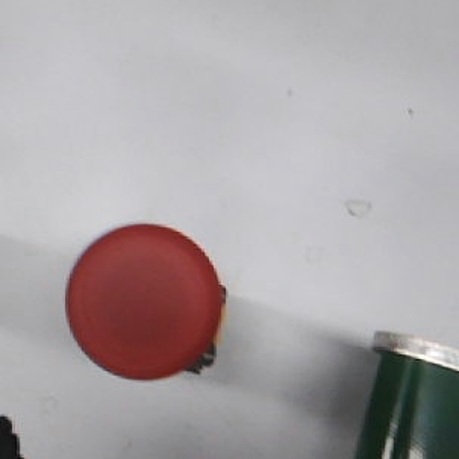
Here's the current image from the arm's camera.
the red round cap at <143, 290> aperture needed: 0.038 metres
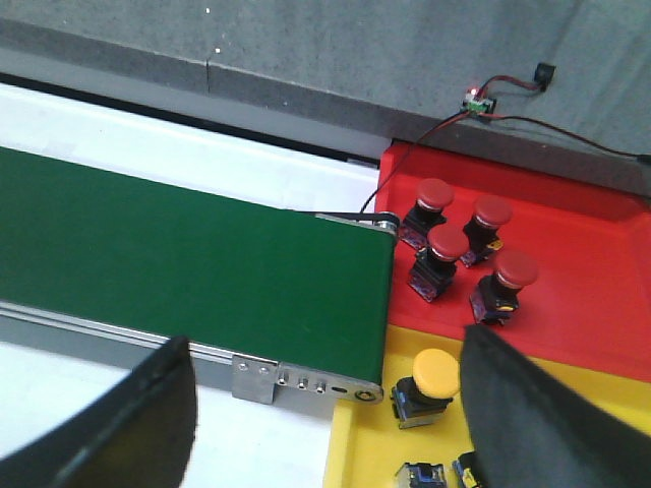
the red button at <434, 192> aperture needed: 0.035 metres
